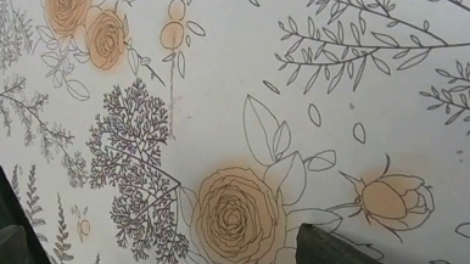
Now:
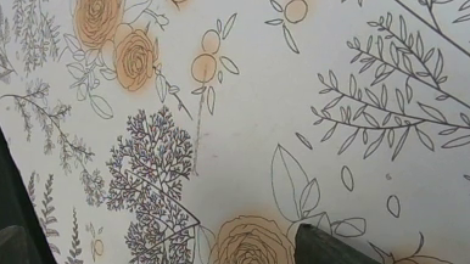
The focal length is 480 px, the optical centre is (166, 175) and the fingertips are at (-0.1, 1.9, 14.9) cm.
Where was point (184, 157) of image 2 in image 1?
[160, 123]
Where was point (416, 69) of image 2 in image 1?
[367, 2]
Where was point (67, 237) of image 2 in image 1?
[54, 224]
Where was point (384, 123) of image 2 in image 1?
[343, 57]
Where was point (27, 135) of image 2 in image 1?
[7, 131]
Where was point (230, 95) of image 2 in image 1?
[199, 57]
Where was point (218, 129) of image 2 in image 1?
[190, 91]
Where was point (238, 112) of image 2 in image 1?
[207, 71]
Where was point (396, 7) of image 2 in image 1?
out of view
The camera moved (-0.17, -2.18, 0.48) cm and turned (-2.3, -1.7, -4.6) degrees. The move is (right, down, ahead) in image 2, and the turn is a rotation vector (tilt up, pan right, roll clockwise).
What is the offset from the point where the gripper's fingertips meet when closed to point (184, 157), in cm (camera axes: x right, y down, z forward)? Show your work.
In image 1: (160, 123)
Lens distortion: small
Without the rotation = (160, 123) rotated by (2.3, 1.7, 4.6) degrees = (179, 104)
Shift in y = 104 - 157 = -53 px
Pixels from centre = 104 - 175 = -71 px
Depth = (focal length * move down - pixels from centre * move ahead) / shift = (480 * (-2.18) - (-71) * 0.48) / (-53) = (-1046.4 - (-34.08)) / (-53) = -1012.32 / (-53) = 19.1 cm
Right of the camera = (x - centre x) * depth / focal length = (184 - 166) * 19.1 / 480 = 0.7 cm
Down from the camera = (y - centre y) * depth / focal length = (157 - 175) * 19.1 / 480 = -0.7 cm
From the fingertips = (right, down, depth) - fingertips = (0.7, -0.7, 19.1) - (-0.1, 1.9, 14.9) = (0.8, -2.6, 4.2) cm
Between the fingers? no
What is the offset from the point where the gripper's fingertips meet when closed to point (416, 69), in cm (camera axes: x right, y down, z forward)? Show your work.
In image 1: (367, 2)
Lens distortion: small
Without the rotation = (367, 2) rotated by (2.3, 1.7, 4.6) degrees = (402, -5)
Shift in y = -5 - 69 = -74 px
Pixels from centre = -5 - 175 = -180 px
Depth = (focal length * move down - pixels from centre * move ahead) / shift = (480 * (-2.18) - (-180) * 0.48) / (-74) = (-1046.4 - (-86.4)) / (-74) = -960 / (-74) = 13.0 cm
Right of the camera = (x - centre x) * depth / focal length = (416 - 166) * 13.0 / 480 = 6.8 cm
Down from the camera = (y - centre y) * depth / focal length = (69 - 175) * 13.0 / 480 = -2.9 cm
From the fingertips = (right, down, depth) - fingertips = (6.8, -2.9, 13.0) - (-0.1, 1.9, 14.9) = (6.9, -4.8, -1.9) cm
Between the fingers? no
